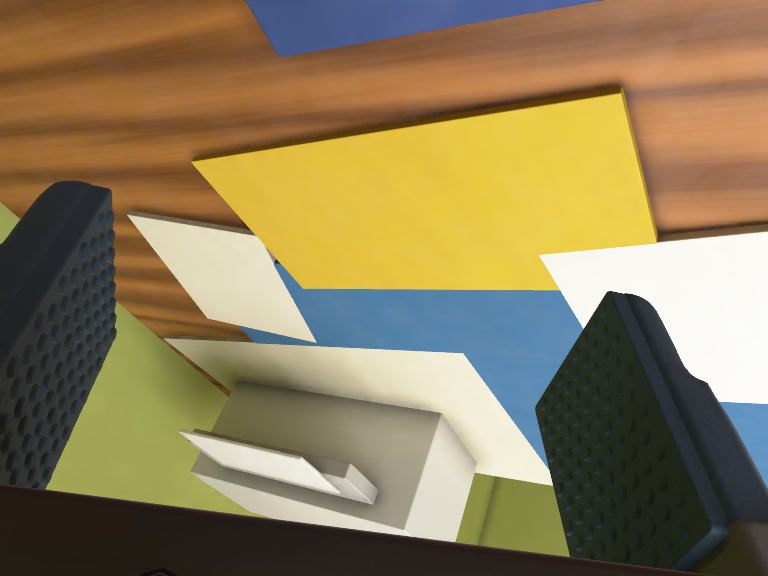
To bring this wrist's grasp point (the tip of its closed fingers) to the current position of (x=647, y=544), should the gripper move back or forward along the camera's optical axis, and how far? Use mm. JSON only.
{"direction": "back", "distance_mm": 31}

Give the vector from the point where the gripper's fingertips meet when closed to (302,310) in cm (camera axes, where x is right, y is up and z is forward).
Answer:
(-8.3, -1.9, 56.7)

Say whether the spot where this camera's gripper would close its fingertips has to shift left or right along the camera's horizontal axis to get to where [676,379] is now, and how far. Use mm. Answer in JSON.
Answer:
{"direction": "right", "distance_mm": 56}

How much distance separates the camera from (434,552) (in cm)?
6.6

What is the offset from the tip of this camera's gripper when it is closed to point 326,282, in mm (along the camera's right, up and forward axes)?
(-51, 11, 496)

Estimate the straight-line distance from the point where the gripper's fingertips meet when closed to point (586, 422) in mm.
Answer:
51

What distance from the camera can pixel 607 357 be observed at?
0.122 m

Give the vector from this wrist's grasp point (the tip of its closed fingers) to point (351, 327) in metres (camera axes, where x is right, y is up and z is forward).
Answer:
(-0.029, -0.038, 0.560)

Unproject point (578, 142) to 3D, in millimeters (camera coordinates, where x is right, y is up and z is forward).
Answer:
(116, 87, 379)

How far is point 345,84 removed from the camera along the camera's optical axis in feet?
1.368

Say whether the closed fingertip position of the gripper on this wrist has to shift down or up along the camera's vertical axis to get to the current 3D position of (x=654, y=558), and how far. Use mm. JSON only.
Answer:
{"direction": "down", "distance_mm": 36}

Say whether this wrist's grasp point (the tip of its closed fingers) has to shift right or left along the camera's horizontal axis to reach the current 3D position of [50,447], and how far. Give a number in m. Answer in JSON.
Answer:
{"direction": "left", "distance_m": 0.049}

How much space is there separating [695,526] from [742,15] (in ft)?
0.950

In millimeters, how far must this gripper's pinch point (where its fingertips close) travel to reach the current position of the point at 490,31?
270

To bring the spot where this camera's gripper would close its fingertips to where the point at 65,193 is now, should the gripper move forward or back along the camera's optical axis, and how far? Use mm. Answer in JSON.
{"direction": "back", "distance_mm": 25}

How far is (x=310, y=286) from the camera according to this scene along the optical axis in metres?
0.646

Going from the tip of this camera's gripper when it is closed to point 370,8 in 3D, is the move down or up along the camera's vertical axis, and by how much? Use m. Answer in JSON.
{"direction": "up", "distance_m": 0.151}

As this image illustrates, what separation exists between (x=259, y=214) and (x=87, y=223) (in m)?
0.472

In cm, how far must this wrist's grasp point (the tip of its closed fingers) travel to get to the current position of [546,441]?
5.2

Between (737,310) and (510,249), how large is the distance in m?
0.165
